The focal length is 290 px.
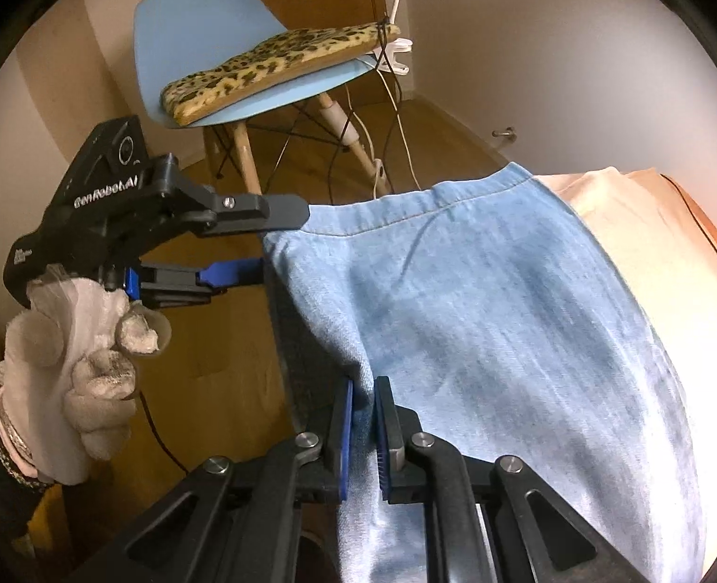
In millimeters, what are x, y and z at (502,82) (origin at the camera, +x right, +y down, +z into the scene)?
(405, -598, 588)

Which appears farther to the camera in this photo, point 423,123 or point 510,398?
point 423,123

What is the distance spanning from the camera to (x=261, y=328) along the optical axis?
571mm

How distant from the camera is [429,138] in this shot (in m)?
0.846

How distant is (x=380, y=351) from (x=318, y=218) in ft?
0.327

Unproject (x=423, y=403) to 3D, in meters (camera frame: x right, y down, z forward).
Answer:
(0.032, 0.055, 0.134)

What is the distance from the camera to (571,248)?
0.504 feet

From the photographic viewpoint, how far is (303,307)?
12.4 cm

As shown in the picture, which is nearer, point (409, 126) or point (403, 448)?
point (403, 448)

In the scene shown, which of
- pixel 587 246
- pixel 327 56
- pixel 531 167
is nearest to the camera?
pixel 587 246

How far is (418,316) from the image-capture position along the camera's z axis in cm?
16.0

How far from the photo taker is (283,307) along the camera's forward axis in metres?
0.151

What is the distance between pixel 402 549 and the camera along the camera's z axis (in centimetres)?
8.9

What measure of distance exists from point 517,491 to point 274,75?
44.7cm

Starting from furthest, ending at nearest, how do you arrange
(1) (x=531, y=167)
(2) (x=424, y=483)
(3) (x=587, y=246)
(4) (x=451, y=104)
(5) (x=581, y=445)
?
(4) (x=451, y=104) → (1) (x=531, y=167) → (3) (x=587, y=246) → (5) (x=581, y=445) → (2) (x=424, y=483)

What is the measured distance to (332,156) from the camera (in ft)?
2.923

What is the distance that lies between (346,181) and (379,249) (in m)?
0.684

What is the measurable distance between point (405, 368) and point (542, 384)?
0.076 metres

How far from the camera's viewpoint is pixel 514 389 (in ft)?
0.419

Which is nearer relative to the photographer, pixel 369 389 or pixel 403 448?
pixel 403 448

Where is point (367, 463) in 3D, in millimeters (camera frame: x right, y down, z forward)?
(3, 64, 95)

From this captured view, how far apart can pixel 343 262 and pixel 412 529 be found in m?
0.154

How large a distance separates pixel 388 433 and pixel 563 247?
0.542ft
